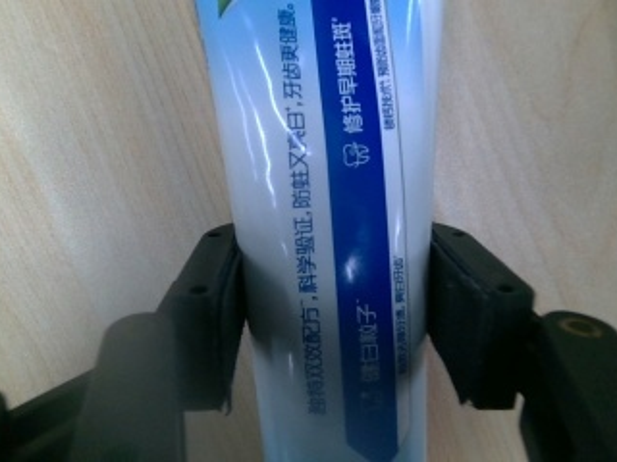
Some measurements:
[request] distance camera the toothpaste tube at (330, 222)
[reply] The toothpaste tube at (330, 222) lies at roughly 7.0 centimetres from the camera.
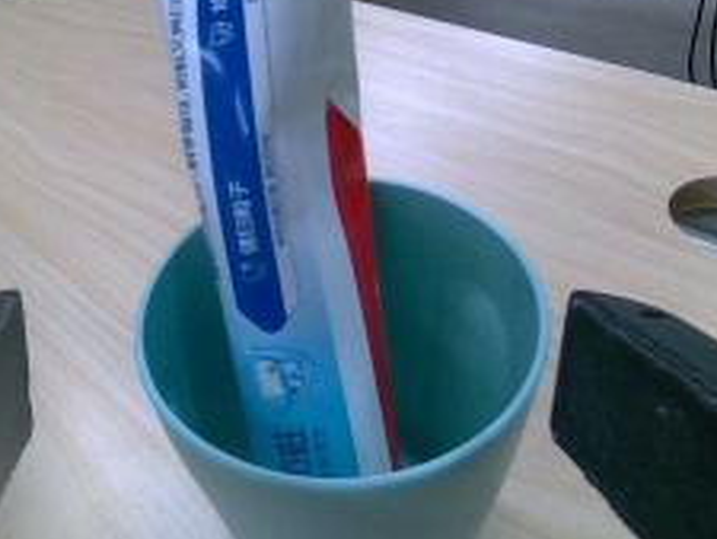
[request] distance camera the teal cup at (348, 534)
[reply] The teal cup at (348, 534) lies at roughly 13.4 centimetres from the camera.
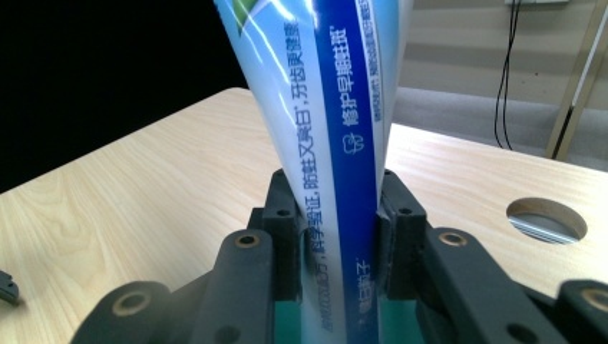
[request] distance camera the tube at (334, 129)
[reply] The tube at (334, 129) lies at roughly 7.6 centimetres from the camera.
